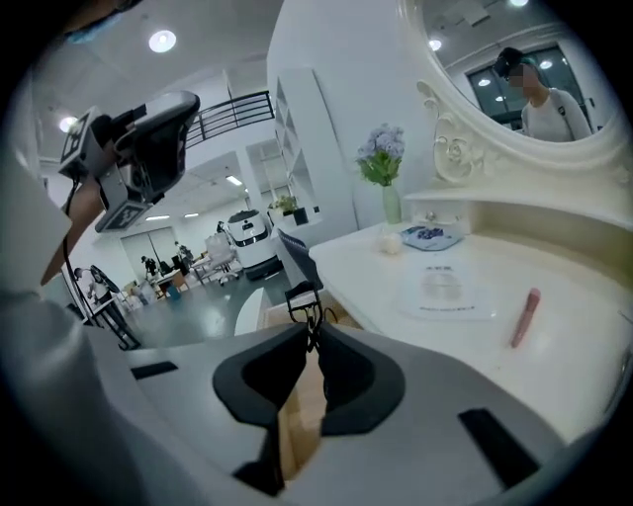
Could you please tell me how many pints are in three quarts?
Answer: 6 pints
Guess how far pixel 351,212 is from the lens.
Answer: ~99.8 centimeters
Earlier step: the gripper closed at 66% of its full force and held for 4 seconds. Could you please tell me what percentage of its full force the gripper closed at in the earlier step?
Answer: 66%
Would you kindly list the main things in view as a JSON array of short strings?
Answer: ["black gripper jaws", "white table", "ornate mirror", "vase of flowers", "blue patterned packet", "clear or white flat packet", "pink tube-like object", "person in the mirror", "shelves", "railing", "ceiling lights", "office chair"]
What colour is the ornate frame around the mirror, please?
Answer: White
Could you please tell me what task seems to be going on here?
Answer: Handling items on a white dressing table
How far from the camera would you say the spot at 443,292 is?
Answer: ~14.4 centimeters
